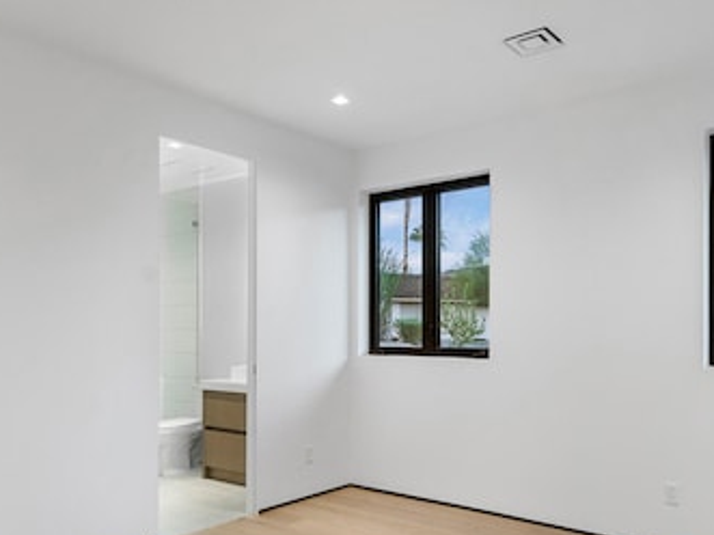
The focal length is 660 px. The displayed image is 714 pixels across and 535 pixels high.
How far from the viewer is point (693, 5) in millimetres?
2889

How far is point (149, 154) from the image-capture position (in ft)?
12.4

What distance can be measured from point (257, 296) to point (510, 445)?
1.91 meters

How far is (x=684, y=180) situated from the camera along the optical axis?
141 inches

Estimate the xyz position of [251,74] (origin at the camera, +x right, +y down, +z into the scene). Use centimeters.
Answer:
(-57, -103, 373)

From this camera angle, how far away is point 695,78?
3.60 meters

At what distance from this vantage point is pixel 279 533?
380 centimetres

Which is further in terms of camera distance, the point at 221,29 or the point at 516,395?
the point at 516,395

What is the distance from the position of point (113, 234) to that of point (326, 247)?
1.73 meters

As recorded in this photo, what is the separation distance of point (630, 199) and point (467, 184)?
125 centimetres

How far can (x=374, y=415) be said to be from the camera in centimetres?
488

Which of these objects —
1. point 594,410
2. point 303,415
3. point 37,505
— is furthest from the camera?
point 303,415

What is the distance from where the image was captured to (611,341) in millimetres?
3752

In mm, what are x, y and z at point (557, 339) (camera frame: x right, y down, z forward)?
(1230, 449, 3982)

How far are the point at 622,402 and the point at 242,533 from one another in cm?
234

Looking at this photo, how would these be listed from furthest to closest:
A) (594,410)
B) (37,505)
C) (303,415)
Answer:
(303,415) > (594,410) > (37,505)

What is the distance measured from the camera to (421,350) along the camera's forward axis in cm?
478

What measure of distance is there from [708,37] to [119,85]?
2953 mm

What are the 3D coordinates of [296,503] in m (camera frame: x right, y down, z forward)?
(-0.42, 1.65, 4.47)

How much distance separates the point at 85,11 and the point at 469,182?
103 inches

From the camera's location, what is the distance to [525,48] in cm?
334

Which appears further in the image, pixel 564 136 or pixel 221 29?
pixel 564 136
